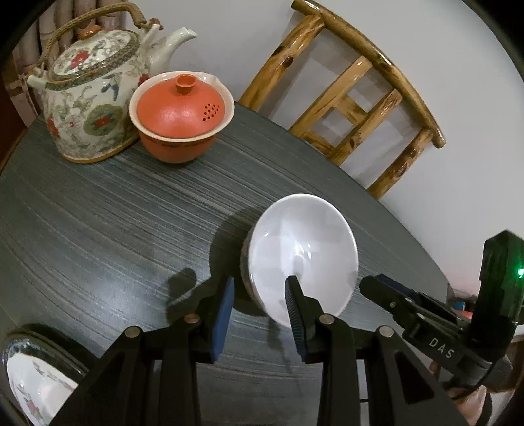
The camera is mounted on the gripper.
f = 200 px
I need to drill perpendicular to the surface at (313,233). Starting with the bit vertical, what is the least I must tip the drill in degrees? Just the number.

62

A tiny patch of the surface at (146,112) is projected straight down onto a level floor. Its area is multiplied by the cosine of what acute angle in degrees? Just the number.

19

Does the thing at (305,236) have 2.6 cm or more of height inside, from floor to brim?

yep

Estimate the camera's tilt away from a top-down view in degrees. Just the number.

30

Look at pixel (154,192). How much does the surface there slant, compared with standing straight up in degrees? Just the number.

90

